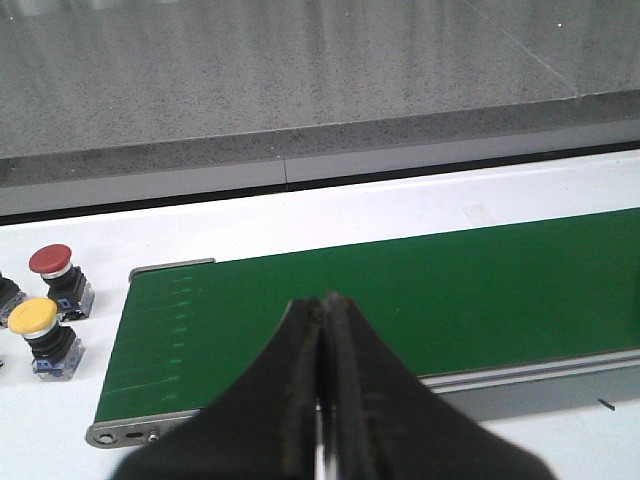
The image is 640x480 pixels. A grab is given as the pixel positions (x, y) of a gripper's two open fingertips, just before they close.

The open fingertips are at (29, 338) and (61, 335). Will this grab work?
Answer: No

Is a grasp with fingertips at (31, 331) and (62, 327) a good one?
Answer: No

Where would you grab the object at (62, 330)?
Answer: [[10, 355], [78, 317]]

